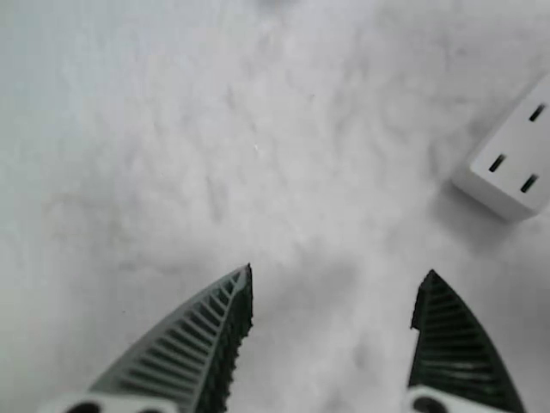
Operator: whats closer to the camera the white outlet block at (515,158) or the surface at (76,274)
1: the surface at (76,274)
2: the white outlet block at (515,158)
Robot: 2: the white outlet block at (515,158)
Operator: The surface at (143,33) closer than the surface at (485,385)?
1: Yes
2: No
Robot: 2: No
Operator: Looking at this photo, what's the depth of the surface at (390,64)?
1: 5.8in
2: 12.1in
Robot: 1: 5.8in
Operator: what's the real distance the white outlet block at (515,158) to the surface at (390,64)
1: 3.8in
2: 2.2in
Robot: 2: 2.2in
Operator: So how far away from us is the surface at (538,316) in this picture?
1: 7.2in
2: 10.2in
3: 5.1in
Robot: 3: 5.1in
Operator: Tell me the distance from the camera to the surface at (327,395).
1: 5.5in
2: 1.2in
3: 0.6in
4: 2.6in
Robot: 1: 5.5in
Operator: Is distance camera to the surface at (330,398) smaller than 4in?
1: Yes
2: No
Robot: 2: No
